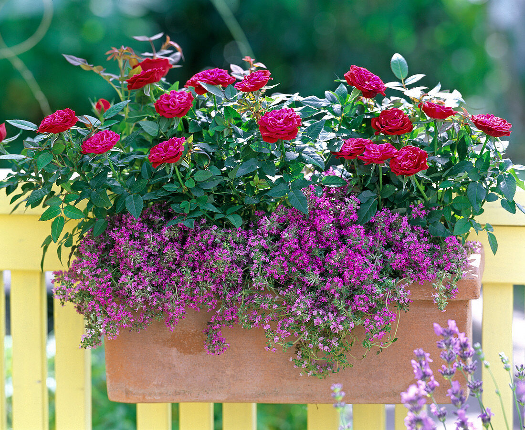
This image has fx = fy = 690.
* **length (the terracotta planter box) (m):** 0.464
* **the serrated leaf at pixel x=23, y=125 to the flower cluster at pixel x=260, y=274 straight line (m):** 0.345
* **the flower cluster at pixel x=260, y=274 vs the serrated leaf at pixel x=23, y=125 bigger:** flower cluster
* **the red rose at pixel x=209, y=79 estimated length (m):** 0.061
